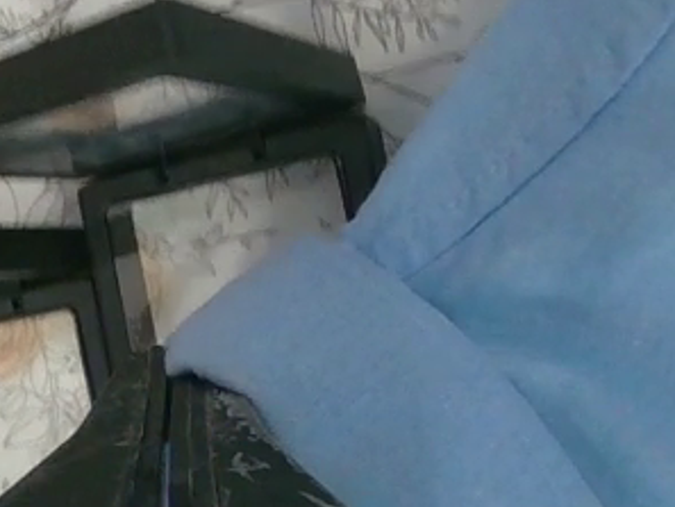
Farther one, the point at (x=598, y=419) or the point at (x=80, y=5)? the point at (x=80, y=5)
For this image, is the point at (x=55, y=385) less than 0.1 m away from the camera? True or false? false
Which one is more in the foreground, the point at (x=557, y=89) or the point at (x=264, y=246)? the point at (x=557, y=89)
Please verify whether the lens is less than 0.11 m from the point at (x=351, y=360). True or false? false
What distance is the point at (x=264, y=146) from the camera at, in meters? approximately 0.196 m
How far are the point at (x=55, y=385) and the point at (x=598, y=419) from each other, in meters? approximately 0.128 m
